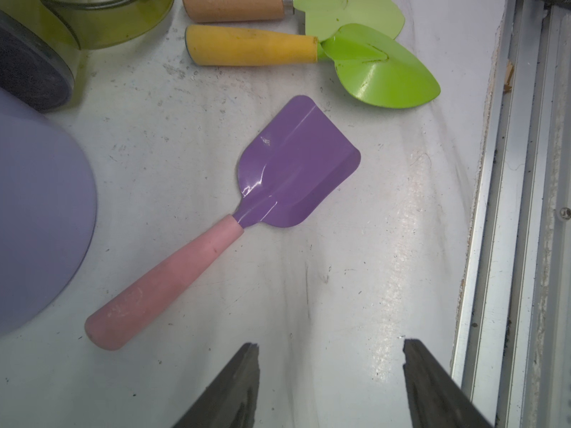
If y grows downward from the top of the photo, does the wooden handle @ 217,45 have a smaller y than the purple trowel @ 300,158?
yes

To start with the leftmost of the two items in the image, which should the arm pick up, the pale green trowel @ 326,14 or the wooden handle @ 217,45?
the wooden handle

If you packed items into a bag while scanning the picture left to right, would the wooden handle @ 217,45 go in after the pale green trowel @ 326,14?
no

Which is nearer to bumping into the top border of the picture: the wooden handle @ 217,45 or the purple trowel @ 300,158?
the wooden handle

